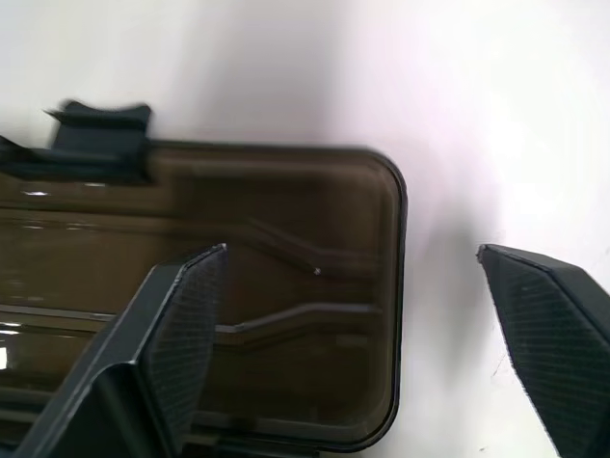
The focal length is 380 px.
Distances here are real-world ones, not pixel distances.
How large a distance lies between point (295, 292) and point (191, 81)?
7.8 cm

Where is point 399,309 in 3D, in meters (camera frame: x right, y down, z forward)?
(0.026, 0.022, 0.105)

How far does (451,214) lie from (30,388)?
0.432ft

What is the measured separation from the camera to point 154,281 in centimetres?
7.0

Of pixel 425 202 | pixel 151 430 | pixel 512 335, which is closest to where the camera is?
pixel 151 430

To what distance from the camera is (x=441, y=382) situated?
100 millimetres

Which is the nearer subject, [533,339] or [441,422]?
[533,339]

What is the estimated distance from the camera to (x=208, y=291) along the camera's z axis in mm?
85

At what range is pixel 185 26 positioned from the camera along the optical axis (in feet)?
0.425

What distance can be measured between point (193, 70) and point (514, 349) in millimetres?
123

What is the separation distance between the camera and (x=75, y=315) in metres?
0.111

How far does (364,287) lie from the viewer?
10.5 cm

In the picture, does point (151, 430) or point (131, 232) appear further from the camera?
point (131, 232)

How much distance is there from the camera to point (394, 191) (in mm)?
113

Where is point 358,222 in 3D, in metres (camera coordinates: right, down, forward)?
(0.015, -0.002, 0.108)

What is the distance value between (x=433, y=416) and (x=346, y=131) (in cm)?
8.4

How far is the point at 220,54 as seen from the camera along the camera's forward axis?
0.127 m

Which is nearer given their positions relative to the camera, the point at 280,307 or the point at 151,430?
the point at 151,430

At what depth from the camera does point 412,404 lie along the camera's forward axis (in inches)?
3.95

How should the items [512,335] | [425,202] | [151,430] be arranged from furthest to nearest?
[425,202] > [512,335] > [151,430]

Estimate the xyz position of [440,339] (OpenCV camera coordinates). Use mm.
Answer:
(36, 30, 102)

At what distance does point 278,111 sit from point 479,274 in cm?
7.8

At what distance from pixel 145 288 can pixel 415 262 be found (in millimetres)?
73
